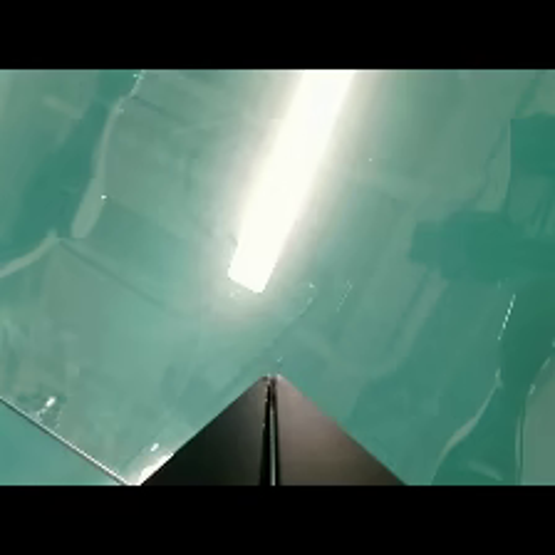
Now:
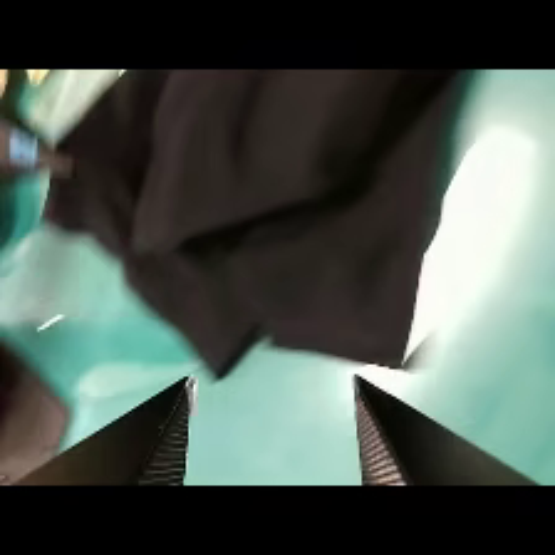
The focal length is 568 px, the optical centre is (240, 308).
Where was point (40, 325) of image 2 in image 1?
out of view
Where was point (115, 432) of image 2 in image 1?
on the gripper
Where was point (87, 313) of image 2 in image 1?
out of view
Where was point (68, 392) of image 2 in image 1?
out of view
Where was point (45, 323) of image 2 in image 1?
out of view
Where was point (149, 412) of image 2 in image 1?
on the gripper
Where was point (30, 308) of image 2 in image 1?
out of view
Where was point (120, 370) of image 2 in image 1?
out of view
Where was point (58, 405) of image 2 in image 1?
out of view
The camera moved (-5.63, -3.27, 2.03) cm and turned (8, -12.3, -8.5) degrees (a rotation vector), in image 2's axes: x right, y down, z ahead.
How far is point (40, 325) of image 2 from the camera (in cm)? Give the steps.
Match in image 1: out of view, so can't triangulate
Depth ≈ 54.6 cm
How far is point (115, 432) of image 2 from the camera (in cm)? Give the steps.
Match in image 1: it moves with the camera, so can't triangulate
Depth ≈ 12.5 cm
